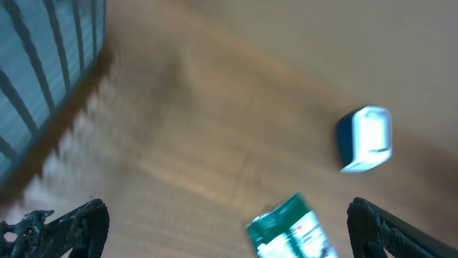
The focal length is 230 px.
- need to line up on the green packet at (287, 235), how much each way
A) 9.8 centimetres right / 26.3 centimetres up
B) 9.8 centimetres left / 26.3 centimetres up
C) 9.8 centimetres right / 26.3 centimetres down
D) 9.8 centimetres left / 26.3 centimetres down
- C) 9.8 centimetres right / 26.3 centimetres down
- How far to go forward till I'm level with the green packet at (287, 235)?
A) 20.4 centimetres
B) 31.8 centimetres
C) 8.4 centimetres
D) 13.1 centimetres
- A) 20.4 centimetres
